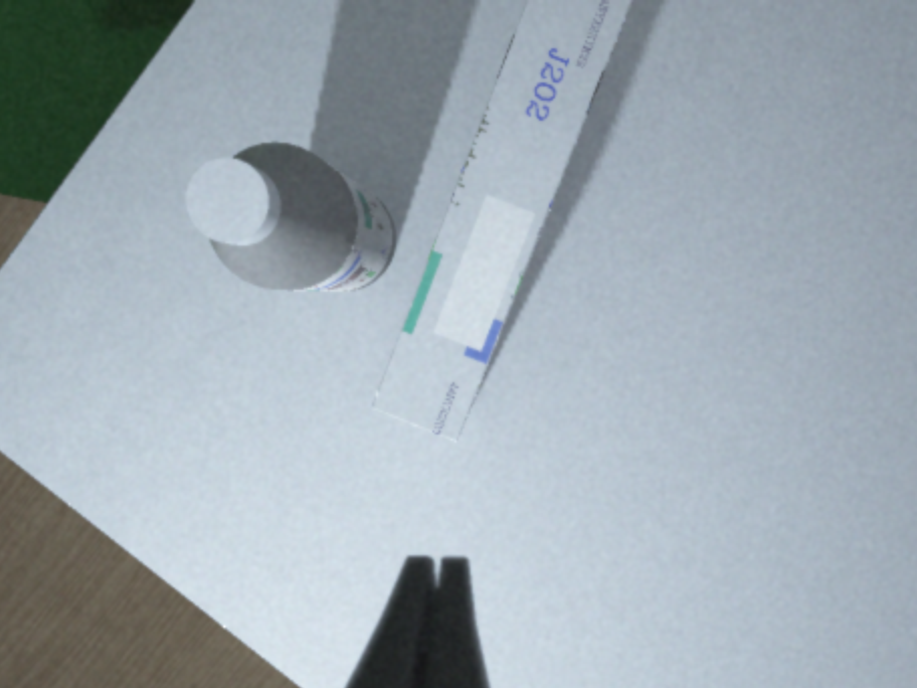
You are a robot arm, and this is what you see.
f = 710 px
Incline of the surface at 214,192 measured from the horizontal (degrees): 0 degrees
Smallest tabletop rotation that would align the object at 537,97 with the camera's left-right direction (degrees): 69 degrees
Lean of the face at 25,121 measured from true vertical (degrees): 0 degrees
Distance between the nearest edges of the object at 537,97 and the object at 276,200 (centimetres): 3.5 centimeters
